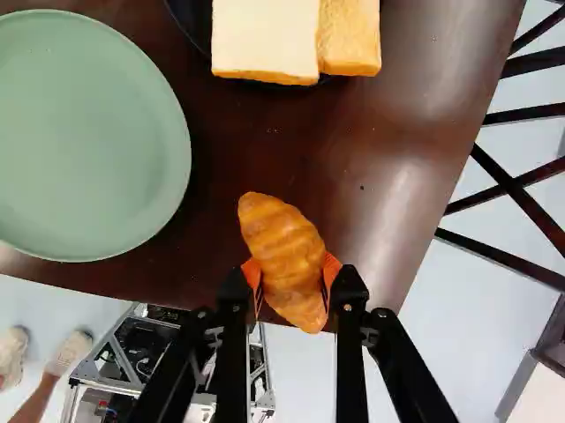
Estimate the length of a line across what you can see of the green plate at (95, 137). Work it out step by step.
Physical size ≈ 25.0 cm
Edges: (95, 21), (95, 259)
Size in the image = 259 − 21 = 238 px
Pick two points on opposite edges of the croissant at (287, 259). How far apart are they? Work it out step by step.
Physical size ≈ 5.0 cm
Edges: (262, 269), (324, 247)
Size in the image = √((324 − 262)² + (269 − 247)²) = 66 px
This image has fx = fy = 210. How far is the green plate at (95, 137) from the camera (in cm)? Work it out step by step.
Depth = focal length × physical size ÷ size in the image = 210 × 25.0 ÷ 238 = 22.1 cm
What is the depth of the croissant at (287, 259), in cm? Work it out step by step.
Depth = focal length × physical size ÷ size in the image = 210 × 5.0 ÷ 66 = 15.9 cm
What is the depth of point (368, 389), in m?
1.363
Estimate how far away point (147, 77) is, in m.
0.215
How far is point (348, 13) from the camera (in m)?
0.224
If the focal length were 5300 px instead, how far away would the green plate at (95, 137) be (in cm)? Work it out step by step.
Depth = focal length × physical size ÷ size in the image = 5300 × 25.0 ÷ 238 = 556.7 cm
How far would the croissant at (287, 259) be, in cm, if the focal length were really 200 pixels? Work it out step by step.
Depth = focal length × physical size ÷ size in the image = 200 × 5.0 ÷ 66 = 15.2 cm
